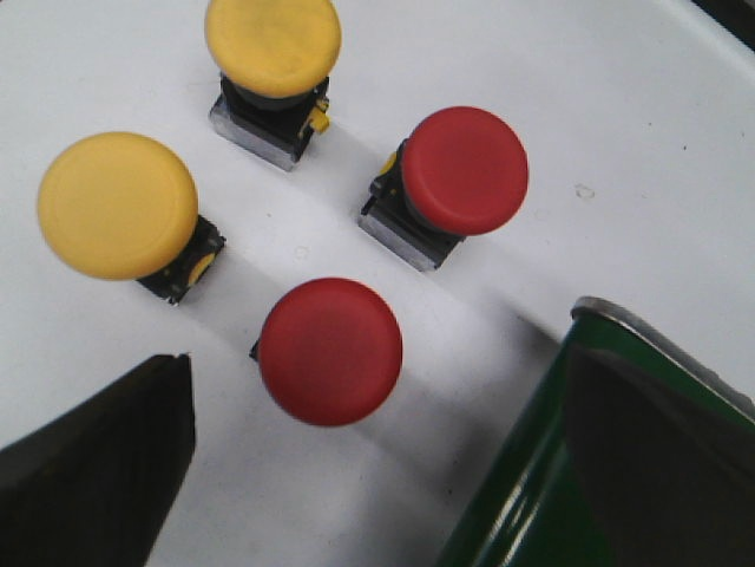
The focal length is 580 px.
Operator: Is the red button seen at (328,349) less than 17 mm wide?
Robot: no
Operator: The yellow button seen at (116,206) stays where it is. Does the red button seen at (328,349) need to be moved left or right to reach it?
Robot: left
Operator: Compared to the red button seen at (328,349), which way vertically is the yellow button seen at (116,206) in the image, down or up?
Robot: up
